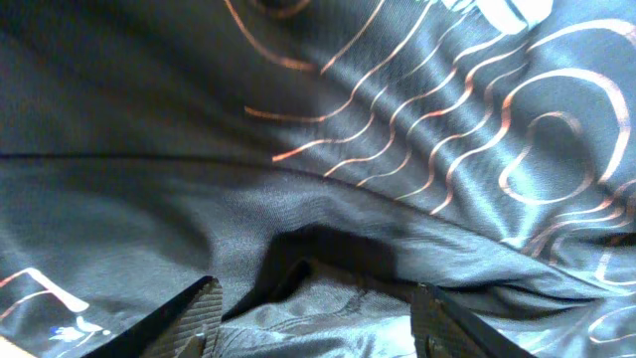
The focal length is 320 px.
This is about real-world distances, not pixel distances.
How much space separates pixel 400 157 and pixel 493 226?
0.044 m

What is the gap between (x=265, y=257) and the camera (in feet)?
0.363

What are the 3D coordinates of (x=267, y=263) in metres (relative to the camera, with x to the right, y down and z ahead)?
(-0.018, 0.029, 0.112)

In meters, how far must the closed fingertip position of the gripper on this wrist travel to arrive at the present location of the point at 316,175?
0.035

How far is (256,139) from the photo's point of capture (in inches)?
3.63

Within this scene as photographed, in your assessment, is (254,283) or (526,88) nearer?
(526,88)

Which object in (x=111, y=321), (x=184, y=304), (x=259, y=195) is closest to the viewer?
(x=184, y=304)

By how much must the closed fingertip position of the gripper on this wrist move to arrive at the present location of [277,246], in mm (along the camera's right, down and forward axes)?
(-13, -11, 14)

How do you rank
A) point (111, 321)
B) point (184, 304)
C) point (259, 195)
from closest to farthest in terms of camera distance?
point (184, 304) < point (259, 195) < point (111, 321)

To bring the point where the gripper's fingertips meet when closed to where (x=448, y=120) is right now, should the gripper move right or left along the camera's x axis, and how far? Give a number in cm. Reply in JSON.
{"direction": "right", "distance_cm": 3.9}

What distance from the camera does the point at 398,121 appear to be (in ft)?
0.307

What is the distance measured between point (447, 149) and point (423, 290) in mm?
42

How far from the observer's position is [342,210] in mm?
105

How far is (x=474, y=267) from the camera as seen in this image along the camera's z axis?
12.0cm

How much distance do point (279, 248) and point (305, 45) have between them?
0.065 m

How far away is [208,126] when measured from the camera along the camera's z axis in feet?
0.291

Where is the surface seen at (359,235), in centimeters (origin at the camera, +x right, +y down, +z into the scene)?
(1.4, 1.9, 11.2)

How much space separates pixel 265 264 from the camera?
112mm

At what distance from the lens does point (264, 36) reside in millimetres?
78

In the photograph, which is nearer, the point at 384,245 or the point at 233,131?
the point at 233,131

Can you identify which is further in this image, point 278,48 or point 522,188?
point 522,188

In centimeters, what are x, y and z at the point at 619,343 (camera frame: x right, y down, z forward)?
(17.4, 9.5, 18.6)

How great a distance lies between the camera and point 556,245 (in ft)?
0.390

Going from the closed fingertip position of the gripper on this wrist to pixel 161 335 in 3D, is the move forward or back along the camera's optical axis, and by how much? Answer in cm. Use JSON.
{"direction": "back", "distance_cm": 3.3}

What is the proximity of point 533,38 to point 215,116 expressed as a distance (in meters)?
0.088

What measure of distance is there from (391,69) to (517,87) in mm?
39
